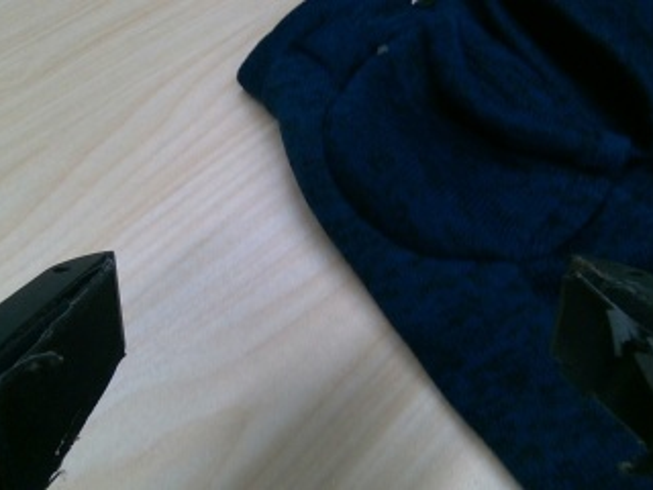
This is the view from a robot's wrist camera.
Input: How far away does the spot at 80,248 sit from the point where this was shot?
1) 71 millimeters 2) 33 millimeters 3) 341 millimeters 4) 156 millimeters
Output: 4
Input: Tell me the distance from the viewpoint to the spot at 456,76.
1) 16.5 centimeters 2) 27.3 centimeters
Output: 1
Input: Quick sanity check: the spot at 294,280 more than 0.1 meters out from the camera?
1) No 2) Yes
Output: 2
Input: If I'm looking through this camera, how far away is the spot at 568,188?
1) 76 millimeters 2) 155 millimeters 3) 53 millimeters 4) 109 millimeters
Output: 2
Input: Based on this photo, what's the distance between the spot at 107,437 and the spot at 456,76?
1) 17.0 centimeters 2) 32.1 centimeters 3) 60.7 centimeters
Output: 1
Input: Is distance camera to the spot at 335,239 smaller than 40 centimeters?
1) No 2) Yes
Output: 2
